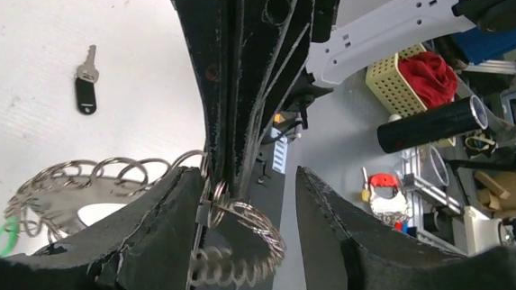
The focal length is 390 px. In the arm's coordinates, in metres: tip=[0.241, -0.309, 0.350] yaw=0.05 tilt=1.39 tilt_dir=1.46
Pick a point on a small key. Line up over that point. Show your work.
Small key: at (86, 69)
Where the gripper would land: (217, 185)
Error right in the picture ≈ 0.016 m (as if seen from straight overhead; perspective puts the point's pixel left of the landing spot)
Error up in the picture ≈ 0.217 m
Picture right, in the arm's axes = (cos(yaw), sin(yaw)) = (cos(0.05), sin(0.05)) = (0.999, 0.050)
Picture up, in the arm's axes = (-sin(yaw), cos(yaw)) = (-0.050, 0.999)
Move = error right × picture right + error up × picture up = 0.016 × (0.999, 0.050) + 0.217 × (-0.050, 0.999) = (0.005, 0.218) m
Goal = tip + move = (0.241, -0.309) + (0.005, 0.218) = (0.246, -0.091) m
Length of the move = √(0.005² + 0.218²) = 0.218 m
Lined up already (within 0.02 m)? 0.218 ≥ 0.02, so no
